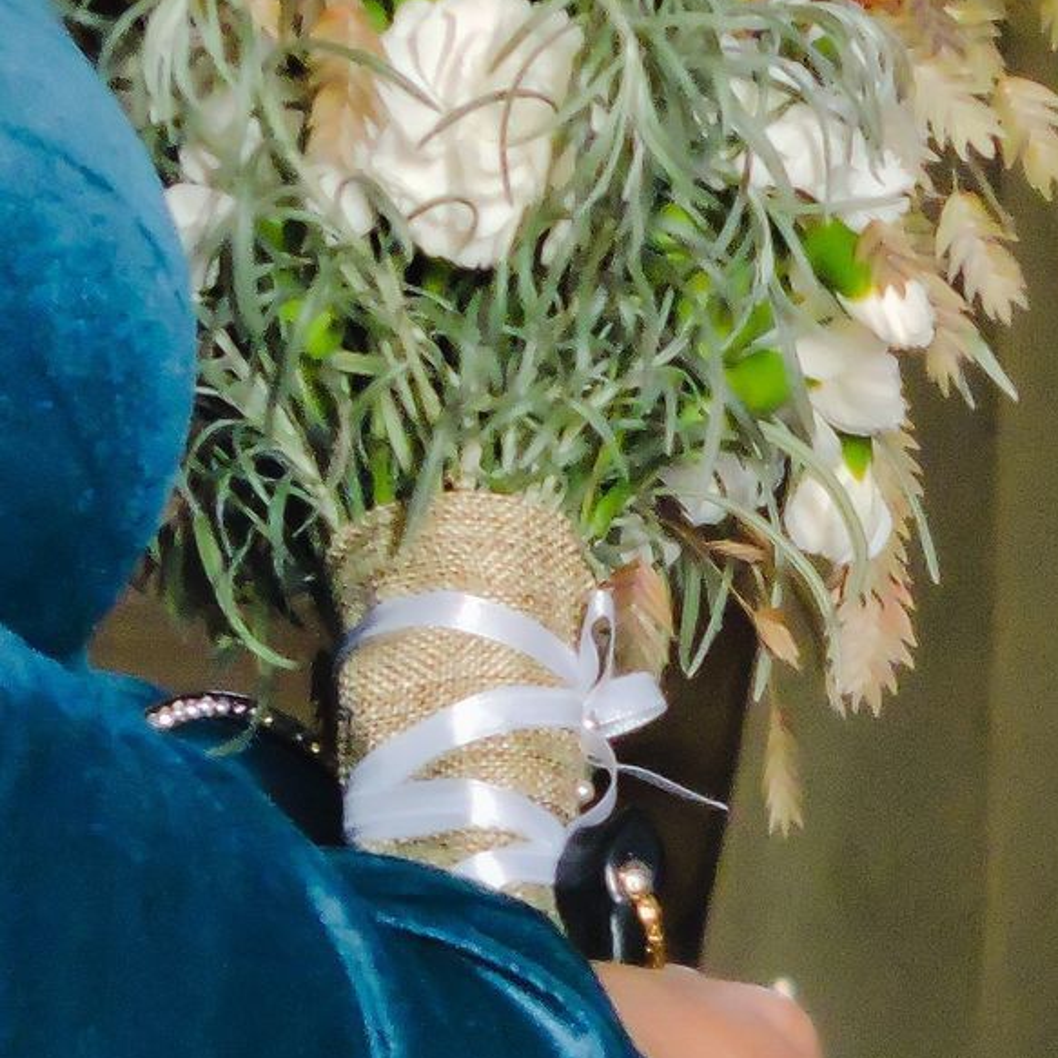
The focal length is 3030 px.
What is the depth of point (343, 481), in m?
0.695
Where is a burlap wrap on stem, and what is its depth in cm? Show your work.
Pixel: (449, 659)
Opposite edges: (449, 492), (469, 855)
Apparent size = √((469 − 449)² + (855 − 492)²) = 364 px
Physical size ≈ 8.2 cm
Distance = focal length × physical size / apparent size = 3030 × 8.2 / 364 = 68.3 cm
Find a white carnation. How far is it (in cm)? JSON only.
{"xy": [470, 117], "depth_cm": 65.3}
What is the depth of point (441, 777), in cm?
67.4
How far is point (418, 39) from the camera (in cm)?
65.2
